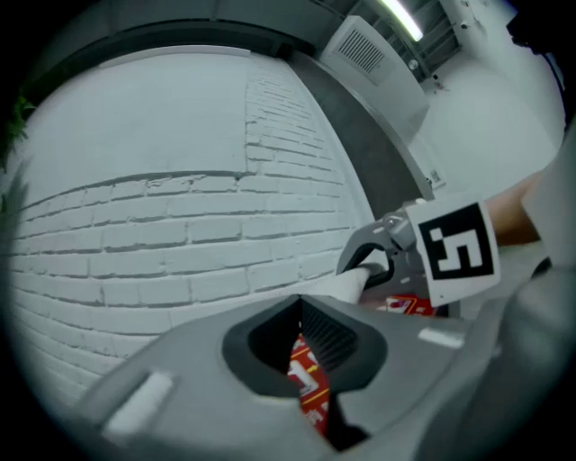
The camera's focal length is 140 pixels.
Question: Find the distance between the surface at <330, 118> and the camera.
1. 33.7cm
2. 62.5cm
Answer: 2.

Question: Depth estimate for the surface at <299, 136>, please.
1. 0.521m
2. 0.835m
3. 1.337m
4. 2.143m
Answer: 1.

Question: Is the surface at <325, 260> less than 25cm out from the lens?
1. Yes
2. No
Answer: 2.

